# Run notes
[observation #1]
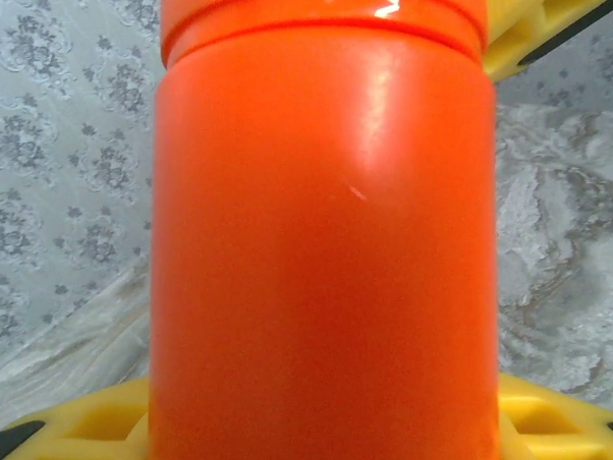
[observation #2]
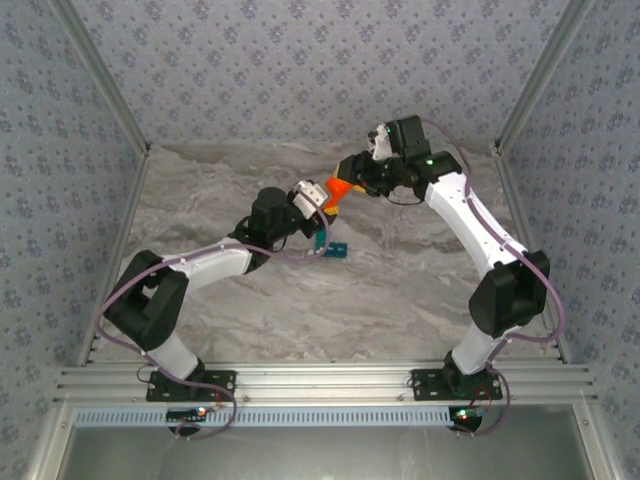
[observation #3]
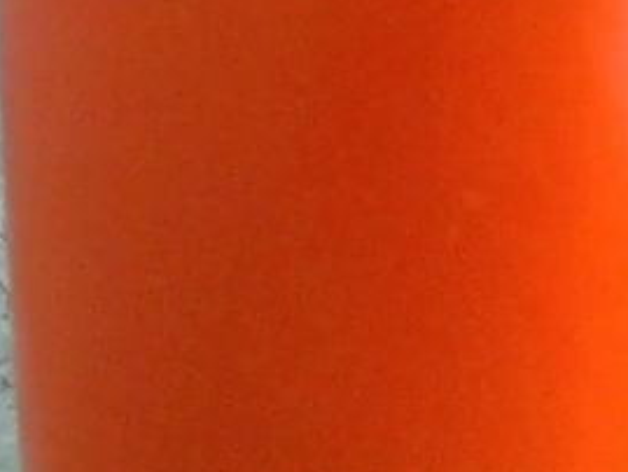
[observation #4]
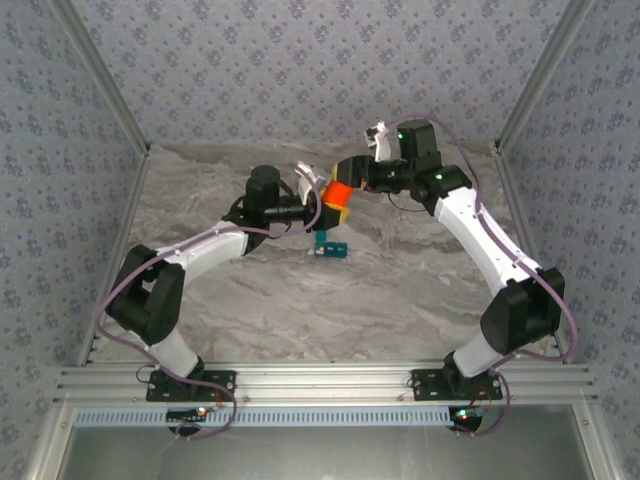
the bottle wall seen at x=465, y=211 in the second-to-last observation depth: 1.8 inches
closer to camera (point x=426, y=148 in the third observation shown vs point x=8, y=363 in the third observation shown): point x=426, y=148 in the third observation shown
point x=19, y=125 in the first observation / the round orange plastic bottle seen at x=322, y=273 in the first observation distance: 16.9 inches
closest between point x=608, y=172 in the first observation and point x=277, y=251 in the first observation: point x=277, y=251 in the first observation
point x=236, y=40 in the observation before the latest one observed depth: 1.8 inches
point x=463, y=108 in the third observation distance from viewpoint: 1.7 inches
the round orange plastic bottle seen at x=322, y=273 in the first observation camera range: 1.9 inches
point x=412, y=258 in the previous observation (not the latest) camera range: 1.8 inches
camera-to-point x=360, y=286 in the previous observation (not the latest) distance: 1.8 inches
